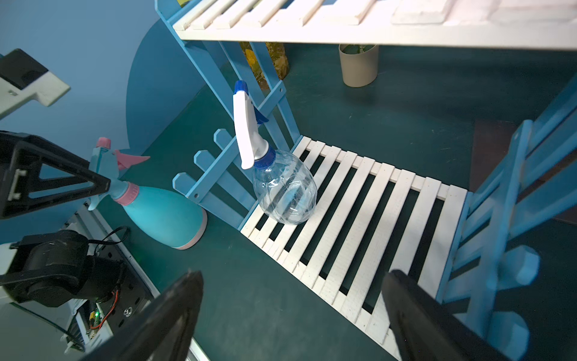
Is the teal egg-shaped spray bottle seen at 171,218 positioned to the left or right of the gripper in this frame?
left
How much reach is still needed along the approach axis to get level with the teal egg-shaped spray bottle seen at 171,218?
about 215 mm
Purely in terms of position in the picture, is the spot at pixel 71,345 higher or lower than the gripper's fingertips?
lower
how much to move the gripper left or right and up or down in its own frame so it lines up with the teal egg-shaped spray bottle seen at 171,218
201 mm to the left, 129 mm down
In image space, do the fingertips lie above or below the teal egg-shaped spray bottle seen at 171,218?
below
